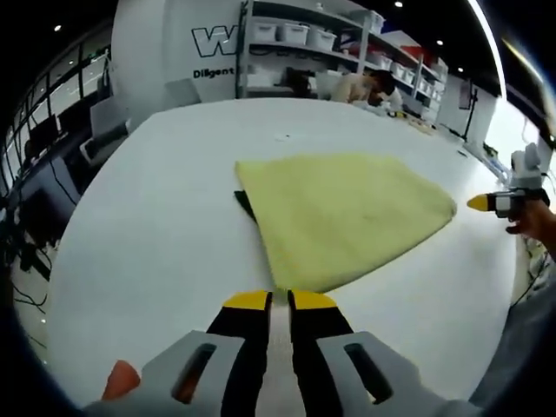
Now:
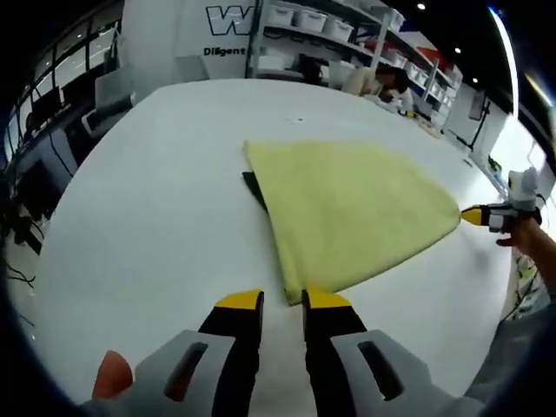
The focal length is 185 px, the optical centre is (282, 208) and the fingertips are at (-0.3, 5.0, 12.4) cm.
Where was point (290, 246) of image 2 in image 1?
[280, 254]
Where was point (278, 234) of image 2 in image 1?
[268, 245]
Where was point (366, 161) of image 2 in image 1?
[353, 168]
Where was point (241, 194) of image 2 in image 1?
[233, 211]
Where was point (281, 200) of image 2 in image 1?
[270, 214]
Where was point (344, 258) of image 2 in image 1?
[334, 260]
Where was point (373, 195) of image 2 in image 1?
[361, 199]
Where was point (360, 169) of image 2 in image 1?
[347, 177]
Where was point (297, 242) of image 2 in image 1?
[286, 250]
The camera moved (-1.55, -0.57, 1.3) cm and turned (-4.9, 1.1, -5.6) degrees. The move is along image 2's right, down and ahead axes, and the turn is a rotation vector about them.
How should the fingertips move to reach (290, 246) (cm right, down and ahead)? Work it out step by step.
Match in image 1: (280, 254)
Lens distortion: small
With the camera's turn undone = (280, 254) rotated by (4.9, -1.1, 5.6) degrees = (273, 237)
Shift in x = 273 - 290 = -17 px
Pixels from centre = 273 - 282 = -9 px
Depth = (focal length · move right - pixels from centre · move ahead) / shift = (185 · (-1.55) - (-9) · 1.3) / (-17) = (-286.75 - (-11.7)) / (-17) = -275.05 / (-17) = 16.2 cm
Right of the camera = (x - centre x) · depth / focal length = (290 - 282) · 16.2 / 185 = 0.7 cm
Down from the camera = (y - centre y) · depth / focal length = (246 - 208) · 16.2 / 185 = 3.3 cm
From the fingertips = (right, down, depth) - fingertips = (0.7, 3.3, 16.2) - (-0.3, 5.0, 12.4) = (1.0, -1.7, 3.8) cm
Is that point where the fingertips would close? no
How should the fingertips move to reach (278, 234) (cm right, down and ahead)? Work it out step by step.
Match in image 1: (268, 245)
Lens distortion: small
With the camera's turn undone = (268, 245) rotated by (4.9, -1.1, 5.6) degrees = (262, 227)
Shift in x = 262 - 278 = -16 px
Pixels from centre = 262 - 282 = -20 px
Depth = (focal length · move right - pixels from centre · move ahead) / shift = (185 · (-1.55) - (-20) · 1.3) / (-16) = (-286.75 - (-26)) / (-16) = -260.75 / (-16) = 16.3 cm
Right of the camera = (x - centre x) · depth / focal length = (278 - 282) · 16.3 / 185 = -0.4 cm
Down from the camera = (y - centre y) · depth / focal length = (234 - 208) · 16.3 / 185 = 2.3 cm
From the fingertips = (right, down, depth) - fingertips = (-0.4, 2.3, 16.3) - (-0.3, 5.0, 12.4) = (-0.1, -2.7, 3.9) cm
Is that point where the fingertips would close? no
